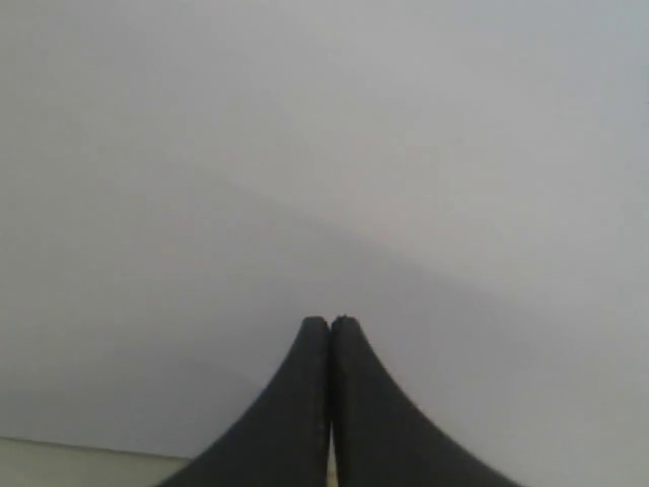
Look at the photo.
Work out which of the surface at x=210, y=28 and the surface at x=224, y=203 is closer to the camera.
surface at x=224, y=203

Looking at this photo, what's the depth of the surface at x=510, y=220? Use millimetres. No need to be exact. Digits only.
184

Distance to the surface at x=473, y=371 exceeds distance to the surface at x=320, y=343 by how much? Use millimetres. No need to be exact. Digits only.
61

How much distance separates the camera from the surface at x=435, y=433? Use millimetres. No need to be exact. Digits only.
72

